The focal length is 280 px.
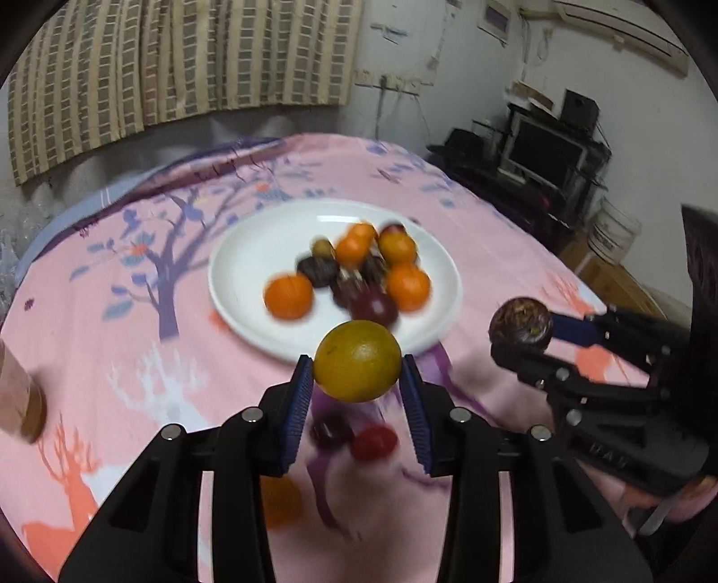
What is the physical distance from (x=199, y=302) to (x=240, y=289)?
44 mm

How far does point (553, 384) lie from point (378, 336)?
0.09 meters

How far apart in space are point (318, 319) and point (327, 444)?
0.11 metres

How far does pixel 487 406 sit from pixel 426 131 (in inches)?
53.23

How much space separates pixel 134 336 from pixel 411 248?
0.938ft

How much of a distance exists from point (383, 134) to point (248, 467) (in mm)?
1303

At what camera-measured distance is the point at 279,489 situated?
0.402 feet

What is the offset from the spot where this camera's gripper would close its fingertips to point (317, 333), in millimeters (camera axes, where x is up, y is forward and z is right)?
(3, 99, -32)

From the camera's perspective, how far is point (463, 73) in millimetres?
982

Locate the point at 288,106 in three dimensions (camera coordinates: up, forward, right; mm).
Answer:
(727, 864, -256)

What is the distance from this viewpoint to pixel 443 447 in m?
0.06

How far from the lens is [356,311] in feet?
0.70

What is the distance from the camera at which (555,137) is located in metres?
0.93

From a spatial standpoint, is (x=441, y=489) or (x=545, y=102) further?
(x=545, y=102)

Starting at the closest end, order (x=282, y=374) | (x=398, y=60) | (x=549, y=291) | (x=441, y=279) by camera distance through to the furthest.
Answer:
(x=282, y=374), (x=441, y=279), (x=549, y=291), (x=398, y=60)

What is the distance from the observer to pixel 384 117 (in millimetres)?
1045

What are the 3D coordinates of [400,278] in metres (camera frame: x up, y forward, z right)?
(0.015, 0.245, 0.041)

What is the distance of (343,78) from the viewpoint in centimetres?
75.7

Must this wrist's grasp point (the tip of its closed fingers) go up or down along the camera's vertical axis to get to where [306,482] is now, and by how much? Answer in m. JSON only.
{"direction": "down", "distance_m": 0.087}

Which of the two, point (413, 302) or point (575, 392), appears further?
point (413, 302)

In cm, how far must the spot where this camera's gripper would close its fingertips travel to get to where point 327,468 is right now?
8.7

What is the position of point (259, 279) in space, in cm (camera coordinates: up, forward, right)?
(1.6, 26.8, -9.7)

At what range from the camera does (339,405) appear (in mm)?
193

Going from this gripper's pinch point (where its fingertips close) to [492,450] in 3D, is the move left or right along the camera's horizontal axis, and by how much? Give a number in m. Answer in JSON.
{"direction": "right", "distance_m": 0.035}

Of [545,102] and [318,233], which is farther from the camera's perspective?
[545,102]

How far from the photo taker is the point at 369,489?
14.9 cm

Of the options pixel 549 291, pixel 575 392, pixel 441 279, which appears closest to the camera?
pixel 575 392
